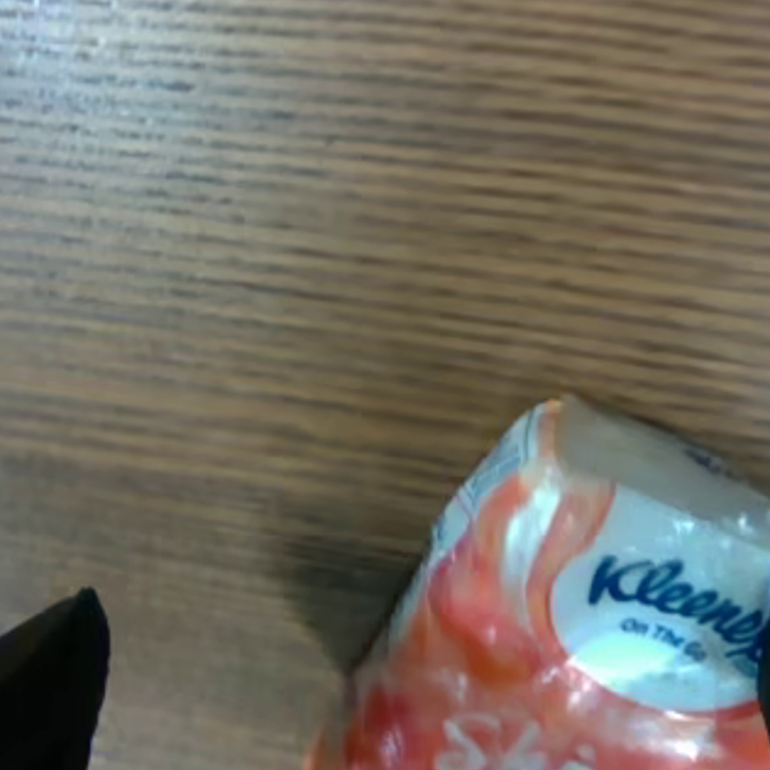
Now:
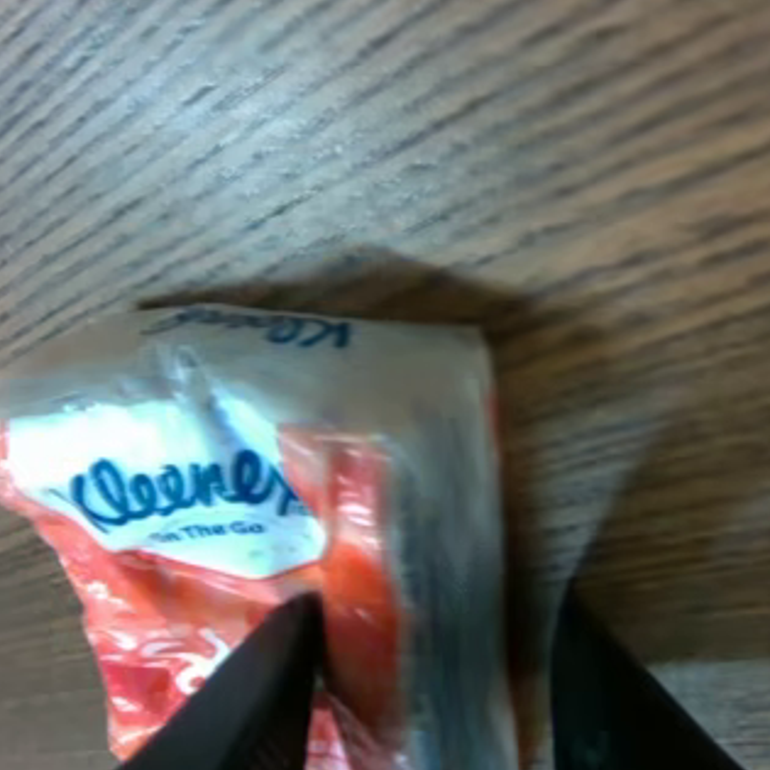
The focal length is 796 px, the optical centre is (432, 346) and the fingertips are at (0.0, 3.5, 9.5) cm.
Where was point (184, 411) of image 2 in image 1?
[767, 566]
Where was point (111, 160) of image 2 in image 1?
[728, 268]
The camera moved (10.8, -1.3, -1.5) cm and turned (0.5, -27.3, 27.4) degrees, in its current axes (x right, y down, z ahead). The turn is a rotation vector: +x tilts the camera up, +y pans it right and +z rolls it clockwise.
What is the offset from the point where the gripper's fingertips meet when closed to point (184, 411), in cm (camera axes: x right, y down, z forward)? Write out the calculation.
Match in image 1: (767, 566)
Lens distortion: small
With the camera's turn undone = (767, 566) rotated by (-0.5, 27.3, -27.4) degrees = (1488, 295)
Parallax in x = 1488 − 184 = 1304 px
Pixels from centre = 1488 − 432 = 1056 px
Depth = (focal length × move right − pixels from centre × move ahead) ÷ parallax = (796 × 10.8 − 1056 × (-1.5)) ÷ 1304 = (8596.8 − (-1584)) ÷ 1304 = 10180.8 ÷ 1304 = 7.8 cm
Right of the camera = (x − centre x) × depth ÷ focal length = (184 − 432) × 7.8 ÷ 796 = -2.4 cm
Down from the camera = (y − centre y) × depth ÷ focal length = (411 − 346) × 7.8 ÷ 796 = 0.6 cm
Offset = (right, down, depth) − fingertips = (-2.4, 0.6, 7.8) − (0.0, 3.5, 9.5) = (-2.4, -2.9, -1.7) cm
Is that point where the fingertips would close? no
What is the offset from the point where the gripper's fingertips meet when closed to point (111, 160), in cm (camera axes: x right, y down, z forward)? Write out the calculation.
Match in image 1: (728, 268)
Lens distortion: small
With the camera's turn undone = (728, 268) rotated by (-0.5, 27.3, -27.4) degrees = (1175, -35)
Parallax in x = 1175 − 111 = 1064 px
Pixels from centre = 1175 − 432 = 743 px
Depth = (focal length × move right − pixels from centre × move ahead) ÷ parallax = (796 × 10.8 − 743 × (-1.5)) ÷ 1064 = (8596.8 − (-1114.5)) ÷ 1064 = 9711.3 ÷ 1064 = 9.1 cm
Right of the camera = (x − centre x) × depth ÷ focal length = (111 − 432) × 9.1 ÷ 796 = -3.7 cm
Down from the camera = (y − centre y) × depth ÷ focal length = (160 − 346) × 9.1 ÷ 796 = -2.1 cm
Offset = (right, down, depth) − fingertips = (-3.7, -2.1, 9.1) − (0.0, 3.5, 9.5) = (-3.7, -5.6, -0.4) cm
Is that point where the fingertips would close? no
